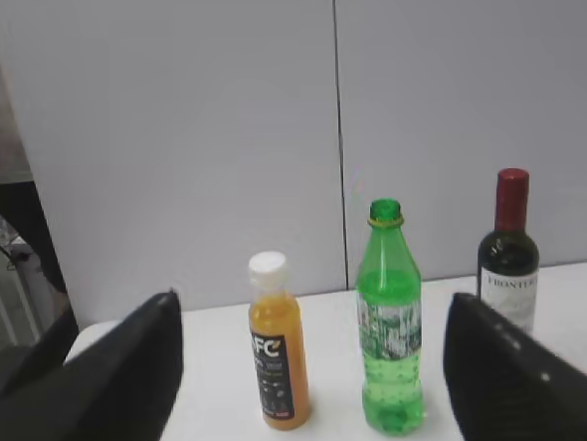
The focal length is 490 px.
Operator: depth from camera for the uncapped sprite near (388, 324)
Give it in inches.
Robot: 18.0 inches
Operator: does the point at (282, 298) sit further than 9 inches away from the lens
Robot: Yes
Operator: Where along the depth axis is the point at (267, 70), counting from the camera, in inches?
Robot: 24.1 inches
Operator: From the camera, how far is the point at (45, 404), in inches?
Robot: 2.9 inches
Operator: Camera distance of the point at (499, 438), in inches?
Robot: 3.6 inches
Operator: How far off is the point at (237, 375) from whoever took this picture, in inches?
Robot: 23.5 inches
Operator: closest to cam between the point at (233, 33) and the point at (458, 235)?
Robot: The point at (233, 33)
